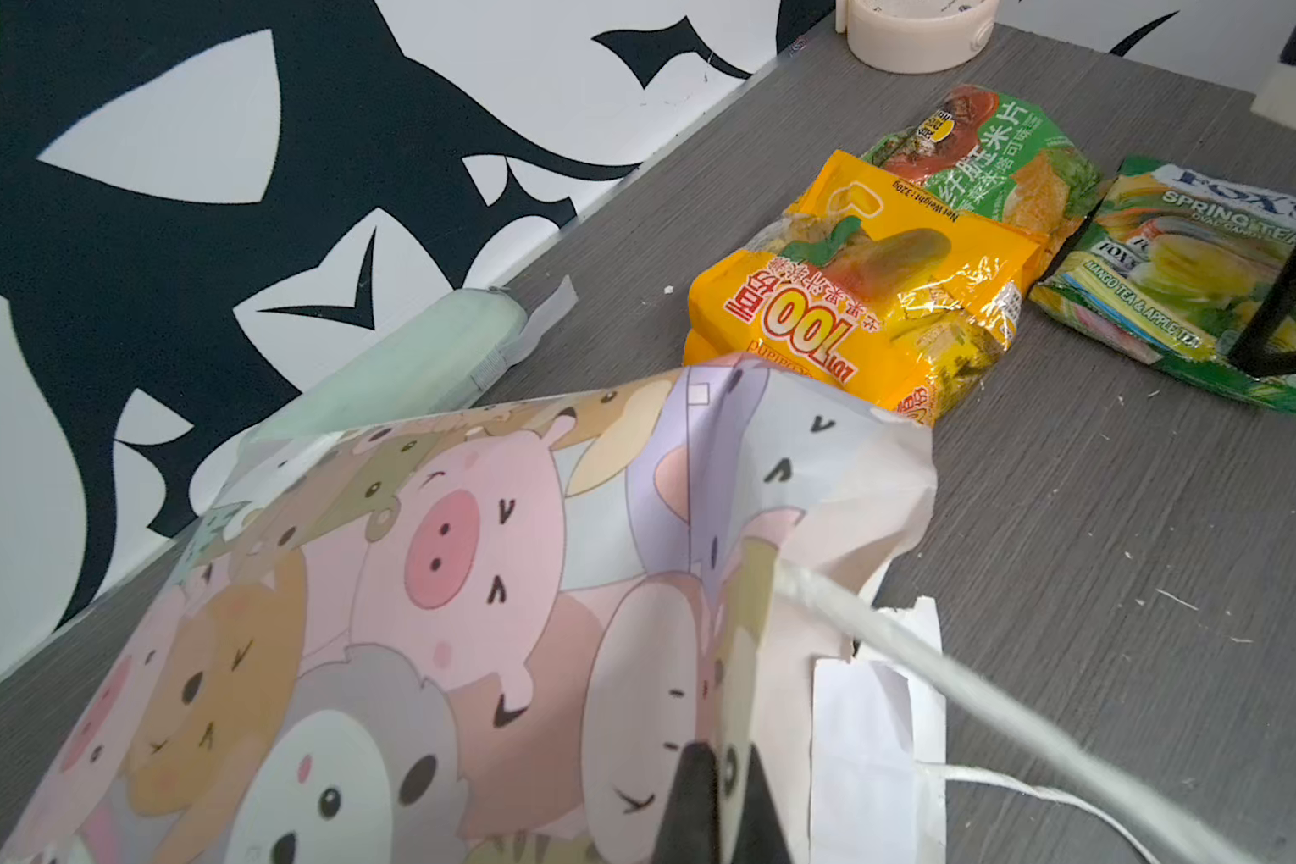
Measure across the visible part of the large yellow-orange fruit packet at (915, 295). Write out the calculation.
Actual size ≈ 15.2 cm
Opposite edges: (737, 251), (1017, 321)
Size in pixels = √((1017 - 737)² + (321 - 251)²) = 289 px
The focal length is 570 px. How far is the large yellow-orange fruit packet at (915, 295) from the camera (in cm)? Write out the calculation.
Distance = focal length × actual size / size in pixels = 570 × 15.2 / 289 = 30.0 cm
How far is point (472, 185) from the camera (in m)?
0.410
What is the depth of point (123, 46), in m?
0.264
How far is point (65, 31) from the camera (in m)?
0.250
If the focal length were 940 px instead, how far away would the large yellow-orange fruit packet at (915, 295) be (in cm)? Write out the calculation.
Distance = focal length × actual size / size in pixels = 940 × 15.2 / 289 = 49.4 cm
